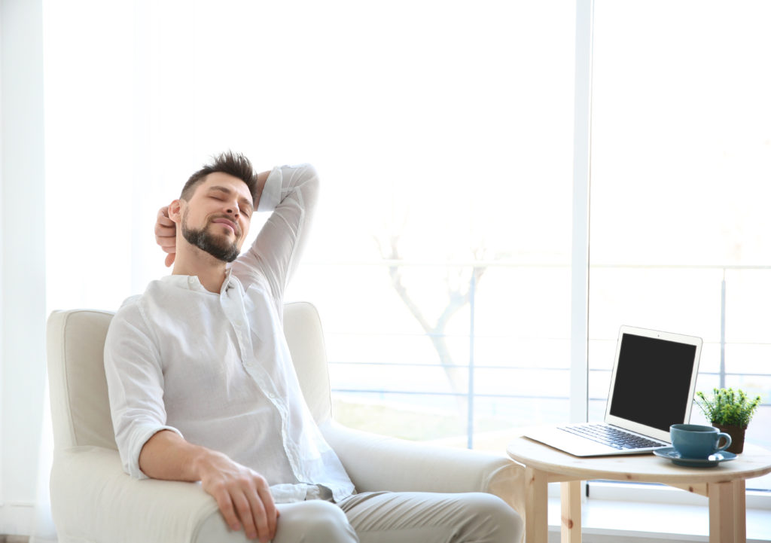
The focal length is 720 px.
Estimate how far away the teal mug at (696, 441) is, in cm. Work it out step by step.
Edges: (671, 441), (731, 441)
Actual size ~ 12.7 cm
Size in the image = 731 - 671 = 60 px
Distance from the camera = focal length * actual size / size in the image = 720 * 12.7 / 60 = 152.4 cm
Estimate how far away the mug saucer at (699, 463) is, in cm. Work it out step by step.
Edges: (653, 453), (735, 458)
Actual size ~ 17.4 cm
Size in the image = sqrt((735 - 653)**2 + (458 - 453)**2) = 82 px
Distance from the camera = focal length * actual size / size in the image = 720 * 17.4 / 82 = 152.8 cm
